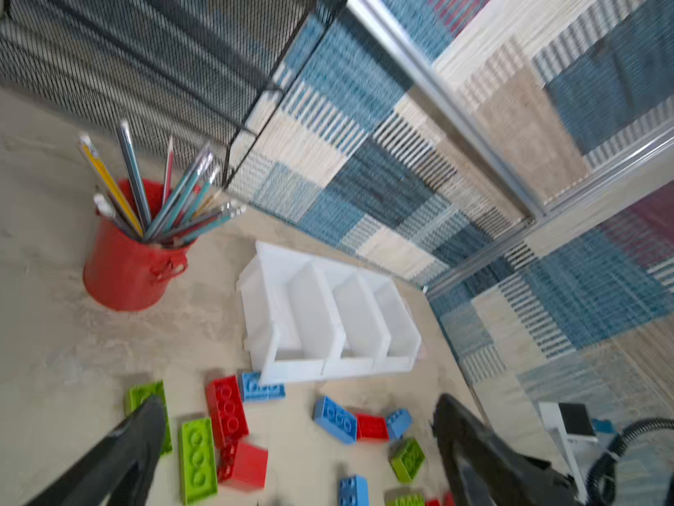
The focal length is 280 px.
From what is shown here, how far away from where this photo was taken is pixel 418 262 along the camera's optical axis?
91.9 centimetres

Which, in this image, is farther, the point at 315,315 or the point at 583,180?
the point at 583,180

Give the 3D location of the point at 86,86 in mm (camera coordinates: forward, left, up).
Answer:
(374, 381, 237)

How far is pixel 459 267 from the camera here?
977 mm

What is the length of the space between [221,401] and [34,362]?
179 mm

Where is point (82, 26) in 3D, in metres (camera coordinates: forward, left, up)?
(0.337, 0.352, 0.293)

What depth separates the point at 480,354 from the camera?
87.7cm

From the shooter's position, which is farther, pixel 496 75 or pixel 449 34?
pixel 496 75

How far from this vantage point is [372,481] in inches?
16.66

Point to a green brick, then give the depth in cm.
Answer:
[197,456], 27.5 cm

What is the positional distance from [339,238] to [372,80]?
0.367 meters

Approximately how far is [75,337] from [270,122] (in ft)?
1.398

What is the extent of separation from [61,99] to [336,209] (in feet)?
1.780

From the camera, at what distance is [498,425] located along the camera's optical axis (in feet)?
2.616

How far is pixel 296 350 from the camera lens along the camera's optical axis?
450mm

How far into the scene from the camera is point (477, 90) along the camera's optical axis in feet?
1.867

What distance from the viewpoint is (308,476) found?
0.358 m
